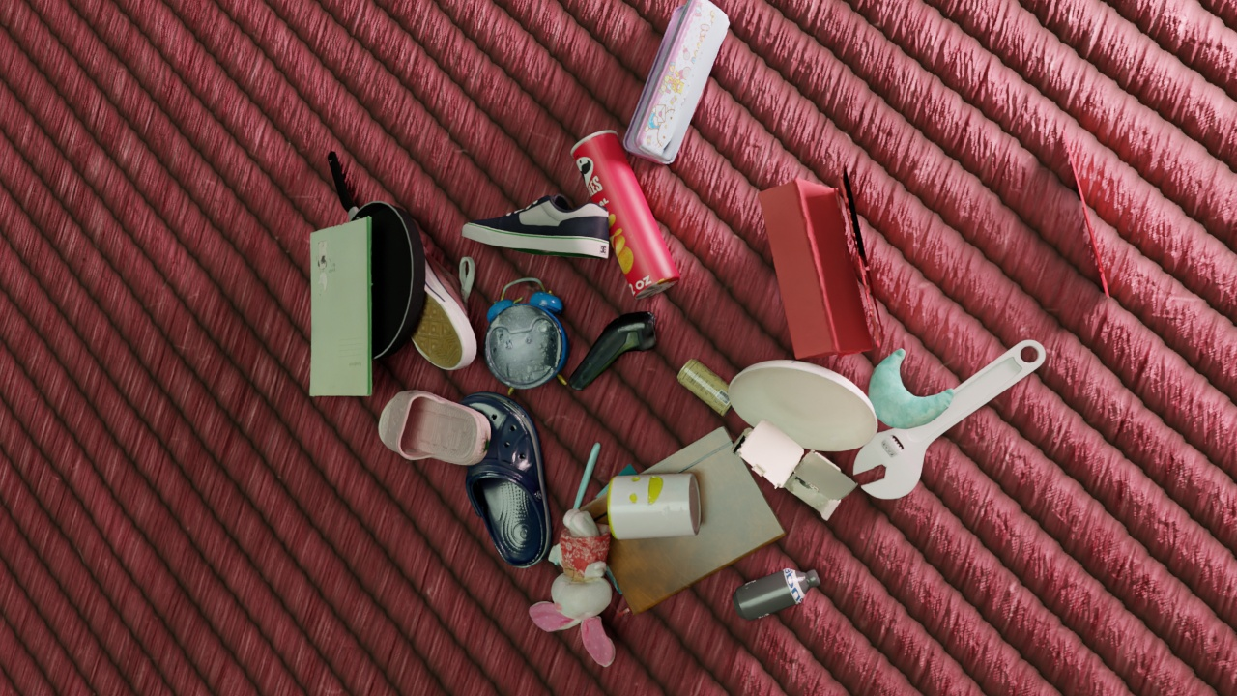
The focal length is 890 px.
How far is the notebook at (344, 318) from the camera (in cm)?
129.6
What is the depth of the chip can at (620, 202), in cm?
119.3
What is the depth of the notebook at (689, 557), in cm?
118.5
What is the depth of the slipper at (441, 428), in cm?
122.2
